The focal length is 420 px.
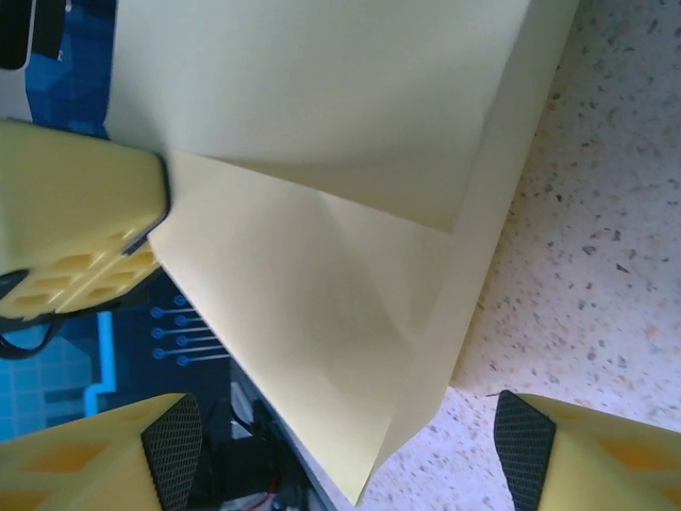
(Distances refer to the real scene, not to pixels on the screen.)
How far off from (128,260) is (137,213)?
2.4cm

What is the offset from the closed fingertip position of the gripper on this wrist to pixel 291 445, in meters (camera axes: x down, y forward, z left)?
(0.167, 0.358, 0.057)

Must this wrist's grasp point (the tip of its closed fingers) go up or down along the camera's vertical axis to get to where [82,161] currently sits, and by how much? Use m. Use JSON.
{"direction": "up", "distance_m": 0.057}

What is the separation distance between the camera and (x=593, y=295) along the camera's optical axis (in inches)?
5.30

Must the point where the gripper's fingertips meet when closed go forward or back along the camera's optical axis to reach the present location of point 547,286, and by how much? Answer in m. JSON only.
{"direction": "forward", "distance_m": 0.058}

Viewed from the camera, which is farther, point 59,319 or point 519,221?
point 519,221

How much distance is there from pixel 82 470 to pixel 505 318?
5.93 inches

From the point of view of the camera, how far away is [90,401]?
68.6cm

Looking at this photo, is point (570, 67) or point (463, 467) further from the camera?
point (463, 467)

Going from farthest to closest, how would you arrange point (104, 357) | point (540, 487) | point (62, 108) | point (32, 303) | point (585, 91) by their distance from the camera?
point (104, 357)
point (62, 108)
point (585, 91)
point (32, 303)
point (540, 487)

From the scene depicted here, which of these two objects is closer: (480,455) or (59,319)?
(59,319)

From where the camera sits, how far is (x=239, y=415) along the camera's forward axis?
0.709m

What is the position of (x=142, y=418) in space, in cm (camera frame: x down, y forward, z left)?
(2.9, 7.6, 3.7)

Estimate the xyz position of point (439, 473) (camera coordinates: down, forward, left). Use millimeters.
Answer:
(110, 212, -50)

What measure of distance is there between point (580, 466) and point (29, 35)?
7.70 inches

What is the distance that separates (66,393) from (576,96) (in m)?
0.797

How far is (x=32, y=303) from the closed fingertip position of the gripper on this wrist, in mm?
91

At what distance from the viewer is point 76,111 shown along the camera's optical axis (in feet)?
2.102

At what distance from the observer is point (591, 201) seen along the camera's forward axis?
5.29 inches

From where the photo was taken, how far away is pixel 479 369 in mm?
184

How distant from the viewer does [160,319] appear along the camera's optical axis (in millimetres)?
719

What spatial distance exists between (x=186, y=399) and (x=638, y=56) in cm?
15.1

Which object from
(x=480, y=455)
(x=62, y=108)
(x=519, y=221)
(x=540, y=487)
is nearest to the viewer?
(x=540, y=487)

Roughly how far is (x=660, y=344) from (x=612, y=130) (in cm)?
6.5

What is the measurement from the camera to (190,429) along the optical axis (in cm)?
8.9

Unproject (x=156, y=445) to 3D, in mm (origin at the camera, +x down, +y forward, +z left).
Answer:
(33, 74, 33)

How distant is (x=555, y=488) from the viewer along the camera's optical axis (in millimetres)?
68
